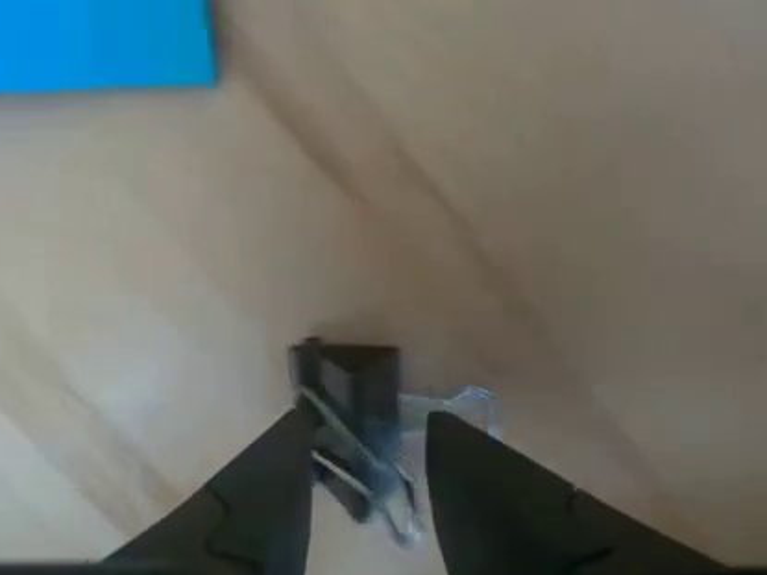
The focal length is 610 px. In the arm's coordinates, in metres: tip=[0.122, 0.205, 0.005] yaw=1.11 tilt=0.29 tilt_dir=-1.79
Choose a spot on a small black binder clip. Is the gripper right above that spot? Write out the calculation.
Small black binder clip: at (350, 400)
Where the gripper would land: (389, 416)
Error right in the image ≈ -0.007 m
Error up in the image ≈ 0.004 m
Image right, in the arm's axes = (cos(yaw), sin(yaw)) = (cos(1.11), sin(1.11)) = (0.445, 0.896)
Image up, in the arm's axes = (-sin(yaw), cos(yaw)) = (-0.896, 0.445)
Move = error right × image right + error up × image up = -0.007 × (0.445, 0.896) + 0.004 × (-0.896, 0.445) = (-0.007, -0.004) m
New position = tip + move = (0.122, 0.205) + (-0.007, -0.004) = (0.115, 0.201) m
Distance to move = √((-0.007)² + (-0.004)²) = 0.008 m
Lined up (within 0.02 m)? 0.008 < 0.02, so yes
